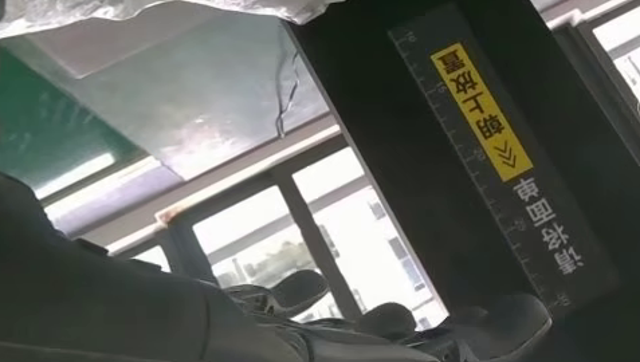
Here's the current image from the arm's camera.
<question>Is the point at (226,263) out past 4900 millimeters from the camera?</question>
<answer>No.</answer>
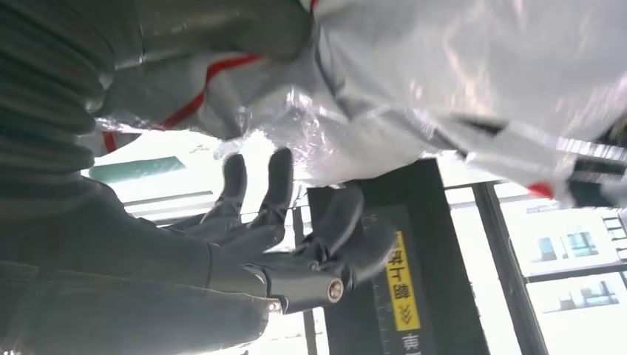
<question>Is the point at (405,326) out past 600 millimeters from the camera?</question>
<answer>No.</answer>
